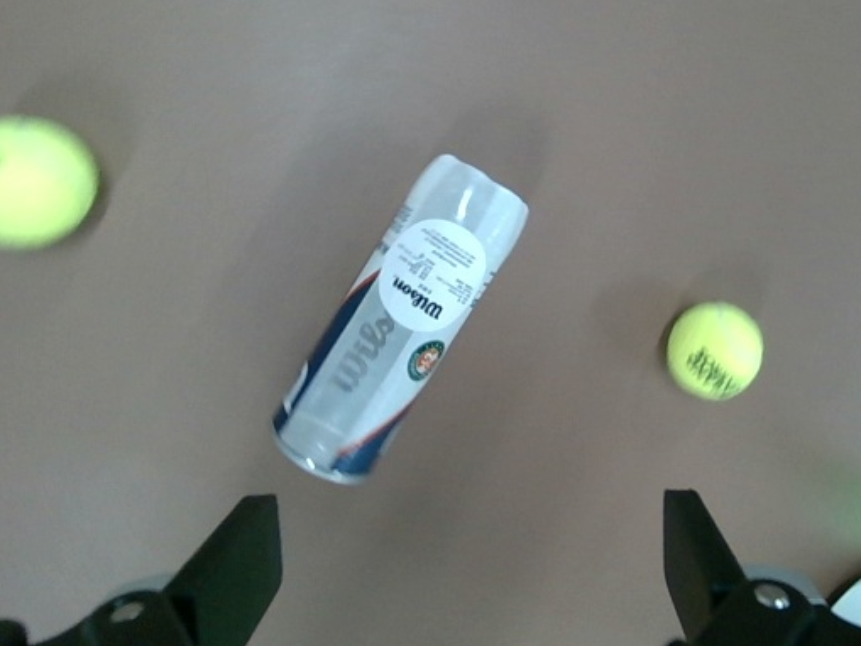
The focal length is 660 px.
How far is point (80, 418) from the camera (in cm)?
42.9
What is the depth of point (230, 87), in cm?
41.5
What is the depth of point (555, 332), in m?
0.497
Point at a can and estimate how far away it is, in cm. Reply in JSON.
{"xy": [457, 225], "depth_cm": 39.7}
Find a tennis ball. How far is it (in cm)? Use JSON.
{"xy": [32, 169], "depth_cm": 35.1}
